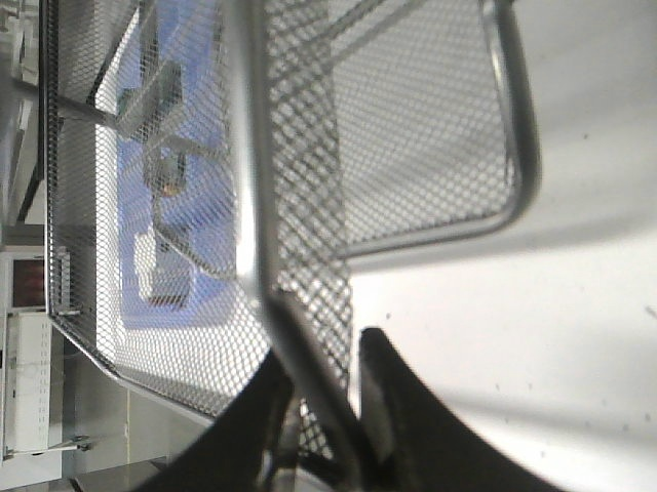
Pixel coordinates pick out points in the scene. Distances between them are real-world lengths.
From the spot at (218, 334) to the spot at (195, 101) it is 0.10 m.
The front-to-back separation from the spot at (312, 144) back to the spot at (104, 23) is 0.13 m.
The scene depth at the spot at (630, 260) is 0.15 m.
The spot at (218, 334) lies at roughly 0.21 m from the camera.
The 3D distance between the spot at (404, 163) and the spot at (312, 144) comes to 0.13 m.
